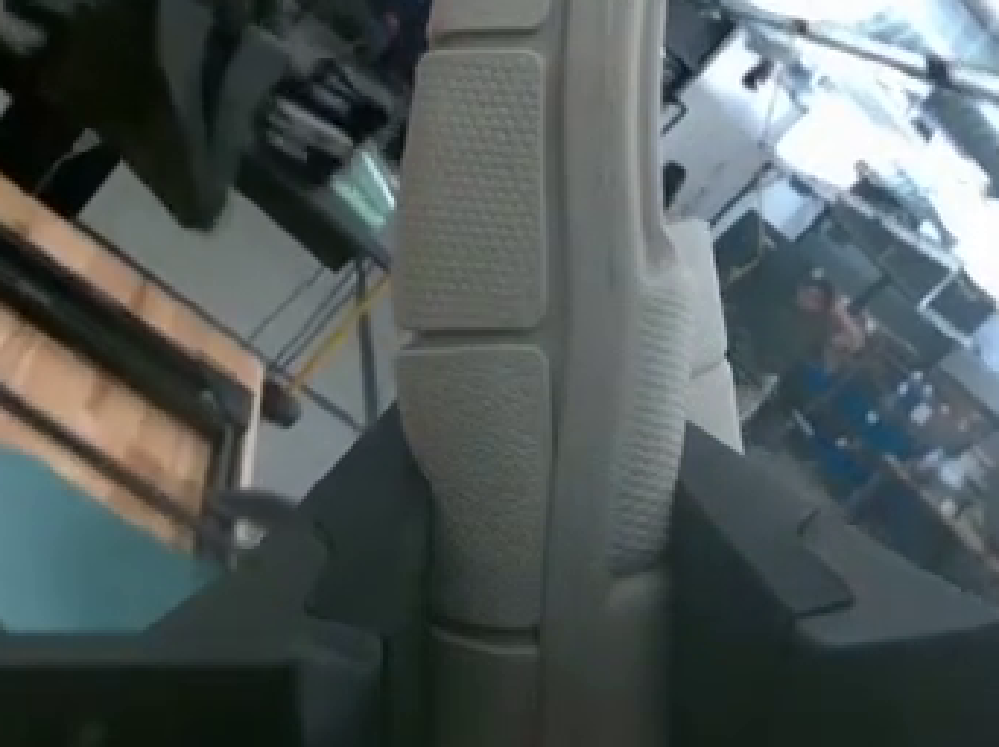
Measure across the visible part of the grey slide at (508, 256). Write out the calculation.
Actual span ~ 2.4 cm
Edge pixels: (404, 256), (679, 256)
Apparent span = 679 - 404 = 275 px
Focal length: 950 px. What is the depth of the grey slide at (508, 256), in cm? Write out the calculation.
Depth = focal length * actual span / apparent span = 950 * 2.4 / 275 = 8.3 cm
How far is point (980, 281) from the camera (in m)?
4.876
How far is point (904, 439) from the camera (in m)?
4.876
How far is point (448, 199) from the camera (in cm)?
8.2
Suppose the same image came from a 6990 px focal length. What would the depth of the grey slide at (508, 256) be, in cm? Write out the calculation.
Depth = focal length * actual span / apparent span = 6990 * 2.4 / 275 = 61.0 cm
